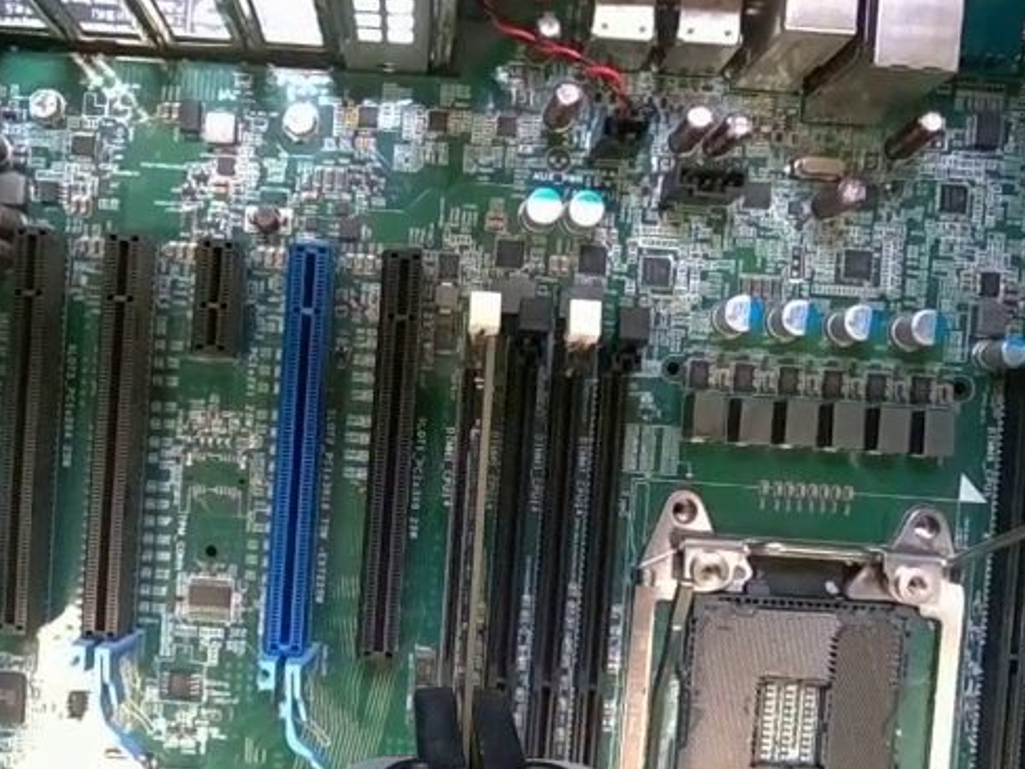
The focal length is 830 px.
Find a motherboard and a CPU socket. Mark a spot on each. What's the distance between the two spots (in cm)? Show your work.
Motherboard: pixel (357, 202), depth ≈ 18.8 cm
CPU socket: pixel (797, 682), depth ≈ 18.8 cm
Offset in the image plane ≈ 14.9 cm
Depth offset = 18.8 − 18.8 = 0.0 cm
Total distance = √(offset in the image plane² + depth offset²) = √(14.9² + 0.0²) = 14.9 cm
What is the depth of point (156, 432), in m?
0.19
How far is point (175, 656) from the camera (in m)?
0.19
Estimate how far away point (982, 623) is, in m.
0.19
